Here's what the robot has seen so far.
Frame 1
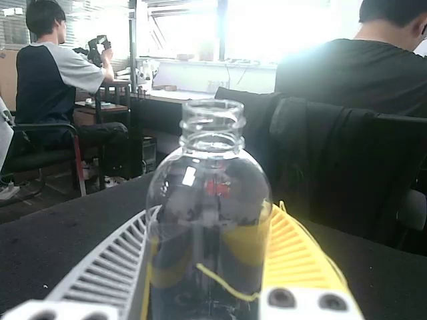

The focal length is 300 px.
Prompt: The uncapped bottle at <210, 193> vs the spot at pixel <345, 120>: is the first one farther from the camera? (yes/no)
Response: no

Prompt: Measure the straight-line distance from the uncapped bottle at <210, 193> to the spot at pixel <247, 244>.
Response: 1.9 centimetres

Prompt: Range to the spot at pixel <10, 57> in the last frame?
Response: 183.2 centimetres

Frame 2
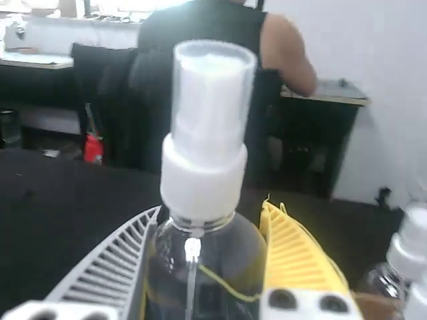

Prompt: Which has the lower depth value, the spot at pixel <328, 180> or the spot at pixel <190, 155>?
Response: the spot at pixel <190, 155>

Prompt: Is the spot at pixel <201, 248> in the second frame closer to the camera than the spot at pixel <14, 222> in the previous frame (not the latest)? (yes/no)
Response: yes

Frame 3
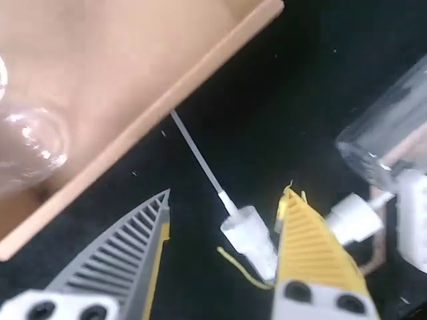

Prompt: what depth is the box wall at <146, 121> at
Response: 12.7 centimetres

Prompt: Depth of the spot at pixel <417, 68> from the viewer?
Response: 18.1 centimetres

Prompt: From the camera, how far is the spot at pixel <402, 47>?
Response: 18.0 centimetres

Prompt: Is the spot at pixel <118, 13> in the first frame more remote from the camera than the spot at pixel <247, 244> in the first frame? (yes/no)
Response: yes

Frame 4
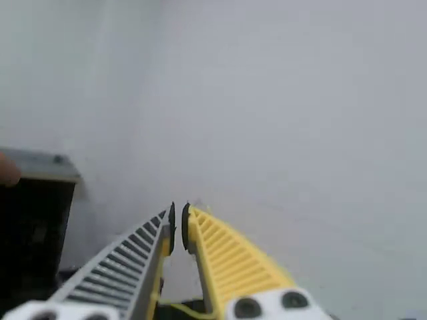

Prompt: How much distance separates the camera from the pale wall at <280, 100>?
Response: 58.0 centimetres

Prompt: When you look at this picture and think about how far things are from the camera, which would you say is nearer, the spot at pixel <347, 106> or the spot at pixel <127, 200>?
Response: the spot at pixel <347, 106>

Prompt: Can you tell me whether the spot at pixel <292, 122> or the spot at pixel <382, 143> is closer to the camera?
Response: the spot at pixel <382, 143>

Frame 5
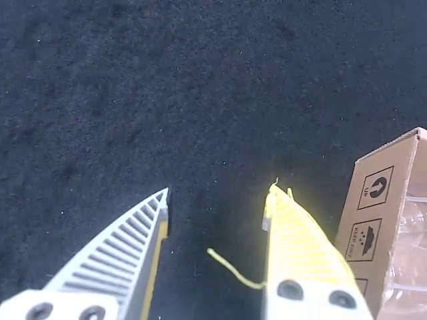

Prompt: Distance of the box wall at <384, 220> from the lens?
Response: 14.3 centimetres

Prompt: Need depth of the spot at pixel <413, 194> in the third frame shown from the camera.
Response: 18.9 centimetres

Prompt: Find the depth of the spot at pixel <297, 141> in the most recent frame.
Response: 19.6 centimetres

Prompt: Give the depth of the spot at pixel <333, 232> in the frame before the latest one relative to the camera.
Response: 47.7 centimetres

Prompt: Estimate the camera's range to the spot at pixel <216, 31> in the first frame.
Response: 234.6 centimetres

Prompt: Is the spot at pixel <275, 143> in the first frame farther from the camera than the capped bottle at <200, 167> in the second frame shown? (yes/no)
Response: yes

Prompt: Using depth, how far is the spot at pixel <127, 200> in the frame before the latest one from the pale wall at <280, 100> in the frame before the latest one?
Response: 56.3 centimetres

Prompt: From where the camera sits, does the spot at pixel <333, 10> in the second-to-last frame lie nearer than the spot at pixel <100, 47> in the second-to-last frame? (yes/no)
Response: yes

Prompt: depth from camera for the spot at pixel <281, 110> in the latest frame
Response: 20.2 centimetres

